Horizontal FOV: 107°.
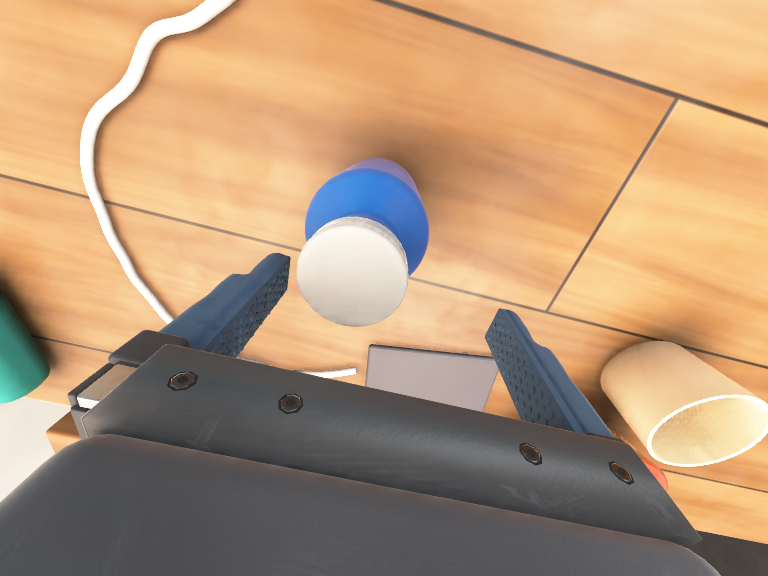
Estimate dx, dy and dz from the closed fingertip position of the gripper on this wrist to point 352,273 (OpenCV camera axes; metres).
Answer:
(-0.013, -0.010, -0.073)

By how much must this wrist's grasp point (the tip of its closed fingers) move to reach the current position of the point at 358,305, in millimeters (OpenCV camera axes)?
(-12, 0, -69)

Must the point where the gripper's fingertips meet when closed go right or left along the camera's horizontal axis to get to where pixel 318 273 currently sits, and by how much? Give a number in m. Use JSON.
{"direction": "left", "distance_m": 0.023}

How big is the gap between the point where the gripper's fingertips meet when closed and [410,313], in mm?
72

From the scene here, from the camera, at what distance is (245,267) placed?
0.21 meters

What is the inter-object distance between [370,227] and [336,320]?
0.03 meters

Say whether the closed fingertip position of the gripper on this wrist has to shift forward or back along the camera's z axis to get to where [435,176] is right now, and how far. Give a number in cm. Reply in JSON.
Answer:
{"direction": "forward", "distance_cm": 2.3}

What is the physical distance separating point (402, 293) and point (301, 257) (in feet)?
0.10

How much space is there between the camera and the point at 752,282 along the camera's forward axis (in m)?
0.20

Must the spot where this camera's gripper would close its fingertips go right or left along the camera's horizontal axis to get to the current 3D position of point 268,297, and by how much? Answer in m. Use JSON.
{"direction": "left", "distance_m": 0.055}

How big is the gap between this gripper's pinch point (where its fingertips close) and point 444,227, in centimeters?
6.9

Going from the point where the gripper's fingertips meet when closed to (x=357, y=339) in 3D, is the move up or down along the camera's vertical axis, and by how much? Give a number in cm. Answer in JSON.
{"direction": "down", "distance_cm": 3.7}

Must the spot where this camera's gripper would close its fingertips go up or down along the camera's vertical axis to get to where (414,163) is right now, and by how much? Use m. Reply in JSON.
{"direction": "up", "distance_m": 0.081}

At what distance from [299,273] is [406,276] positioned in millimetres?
30

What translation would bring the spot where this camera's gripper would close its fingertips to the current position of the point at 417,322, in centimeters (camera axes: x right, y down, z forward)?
(2.2, 2.1, 7.2)

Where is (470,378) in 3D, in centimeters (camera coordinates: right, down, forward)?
(7.3, 7.7, 24.3)

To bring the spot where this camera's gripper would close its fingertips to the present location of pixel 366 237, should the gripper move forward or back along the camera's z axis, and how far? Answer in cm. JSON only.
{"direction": "back", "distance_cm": 7.8}

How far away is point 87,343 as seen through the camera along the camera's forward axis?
25.0 cm

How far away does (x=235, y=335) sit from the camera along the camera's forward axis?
98mm

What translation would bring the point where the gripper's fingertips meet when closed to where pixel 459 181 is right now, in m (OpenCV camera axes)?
(0.042, -0.071, 0.024)
